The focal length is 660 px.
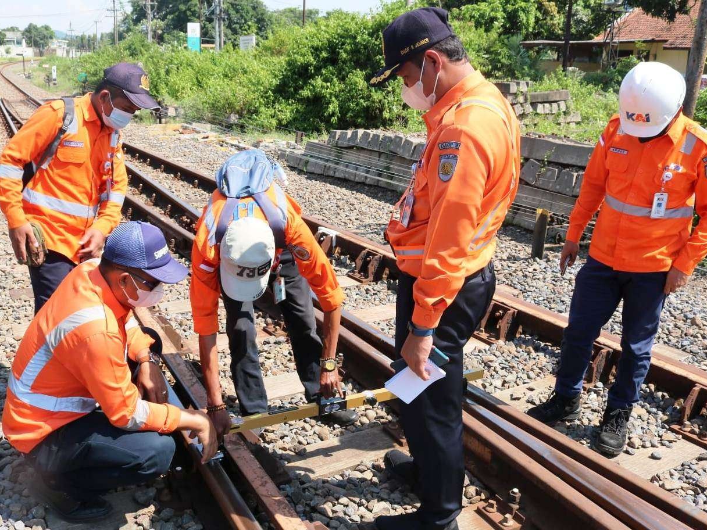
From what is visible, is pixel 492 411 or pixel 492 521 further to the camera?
pixel 492 411

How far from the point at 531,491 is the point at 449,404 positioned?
0.81 meters

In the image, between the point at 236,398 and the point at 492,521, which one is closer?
the point at 492,521

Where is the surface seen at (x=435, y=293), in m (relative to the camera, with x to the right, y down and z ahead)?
(0.29, 0.10, 2.38)

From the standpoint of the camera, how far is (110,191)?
427cm

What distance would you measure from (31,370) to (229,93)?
20.1 meters

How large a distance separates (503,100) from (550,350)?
9.46ft

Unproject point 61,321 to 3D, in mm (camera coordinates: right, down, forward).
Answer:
(-1250, 240, 2846)

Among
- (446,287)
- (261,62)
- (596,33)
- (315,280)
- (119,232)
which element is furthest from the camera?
(596,33)

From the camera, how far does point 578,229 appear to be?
425cm

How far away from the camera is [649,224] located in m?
3.69

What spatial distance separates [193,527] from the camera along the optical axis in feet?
10.3

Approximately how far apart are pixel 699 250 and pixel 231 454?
2706mm

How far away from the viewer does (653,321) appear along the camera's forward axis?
3.78 meters

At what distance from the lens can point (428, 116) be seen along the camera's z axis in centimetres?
259

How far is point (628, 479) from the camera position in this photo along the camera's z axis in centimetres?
317

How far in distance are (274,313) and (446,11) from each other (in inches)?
135

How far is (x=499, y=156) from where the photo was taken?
238 cm

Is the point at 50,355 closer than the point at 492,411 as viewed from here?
Yes

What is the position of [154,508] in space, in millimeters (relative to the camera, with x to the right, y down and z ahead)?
(-982, 1200, 3279)

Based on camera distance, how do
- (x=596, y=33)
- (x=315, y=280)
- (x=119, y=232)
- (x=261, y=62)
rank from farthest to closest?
(x=596, y=33), (x=261, y=62), (x=315, y=280), (x=119, y=232)

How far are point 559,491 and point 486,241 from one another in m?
1.25

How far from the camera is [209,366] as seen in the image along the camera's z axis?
3121mm
